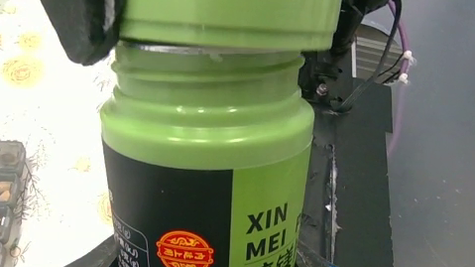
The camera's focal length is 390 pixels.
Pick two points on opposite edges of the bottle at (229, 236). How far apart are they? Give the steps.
Actual size ≈ 4.2 cm
Edge pixels: (115, 230), (294, 240)
Size in pixels = √((294 − 115)² + (240 − 230)²) = 179 px
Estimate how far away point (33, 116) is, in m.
0.355
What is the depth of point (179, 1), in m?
0.060
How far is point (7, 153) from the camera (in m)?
0.313
